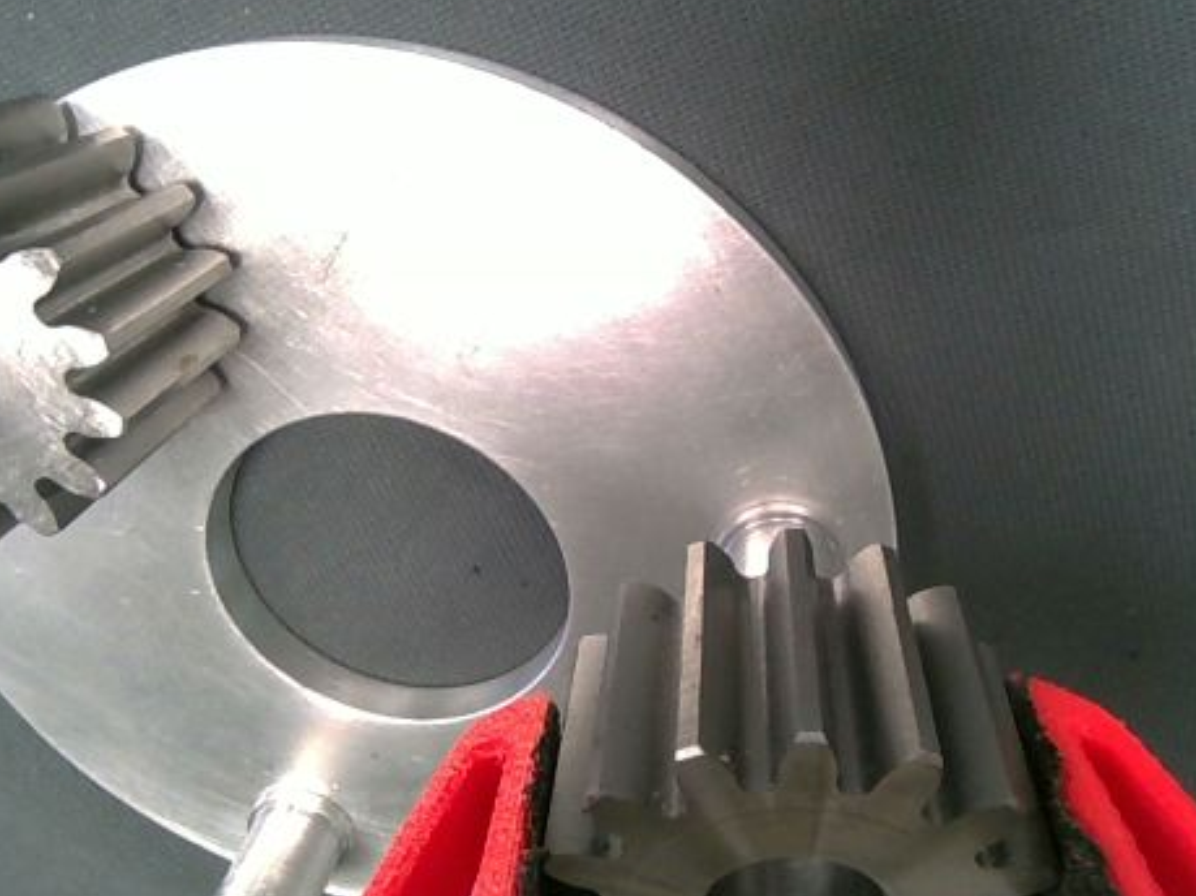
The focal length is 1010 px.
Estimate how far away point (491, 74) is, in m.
0.106
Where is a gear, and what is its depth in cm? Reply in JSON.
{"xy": [37, 334], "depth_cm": 9.3}
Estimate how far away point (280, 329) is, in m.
0.122
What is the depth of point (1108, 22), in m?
0.107
